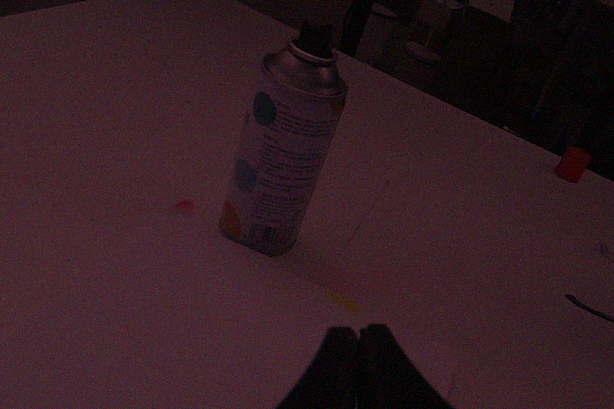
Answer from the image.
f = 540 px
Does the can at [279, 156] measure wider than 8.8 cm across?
no
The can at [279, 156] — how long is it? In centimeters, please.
15.9
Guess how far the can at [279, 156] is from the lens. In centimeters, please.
35.3
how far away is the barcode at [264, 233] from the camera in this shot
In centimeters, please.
38.9
